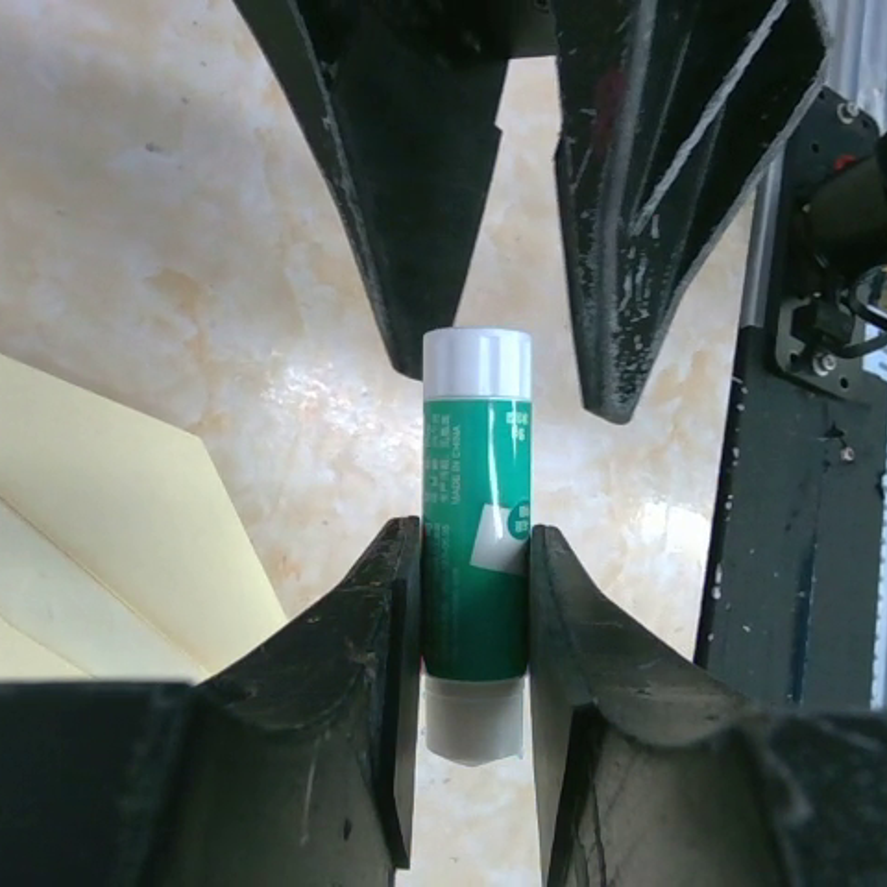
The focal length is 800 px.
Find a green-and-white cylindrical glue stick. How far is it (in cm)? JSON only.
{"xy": [473, 359], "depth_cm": 13.4}
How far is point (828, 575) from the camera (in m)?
0.44
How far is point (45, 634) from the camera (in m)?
0.27
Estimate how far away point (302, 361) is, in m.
0.33
